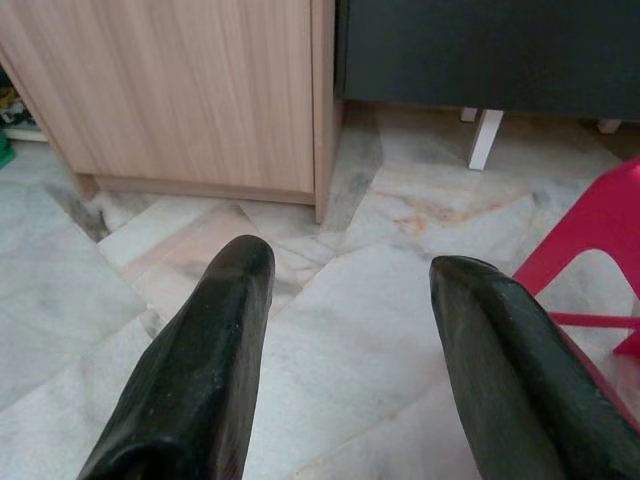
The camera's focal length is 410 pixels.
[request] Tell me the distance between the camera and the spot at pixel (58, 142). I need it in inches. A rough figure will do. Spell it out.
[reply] thirty-three inches
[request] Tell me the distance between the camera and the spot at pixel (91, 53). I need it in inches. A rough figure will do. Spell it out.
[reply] twenty-seven inches
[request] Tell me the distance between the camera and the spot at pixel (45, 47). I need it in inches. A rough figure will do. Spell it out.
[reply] twenty-seven inches
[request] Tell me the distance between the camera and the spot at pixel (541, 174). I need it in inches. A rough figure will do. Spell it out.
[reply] forty-one inches
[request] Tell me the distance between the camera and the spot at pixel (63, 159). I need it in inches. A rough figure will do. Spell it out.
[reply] thirty-four inches
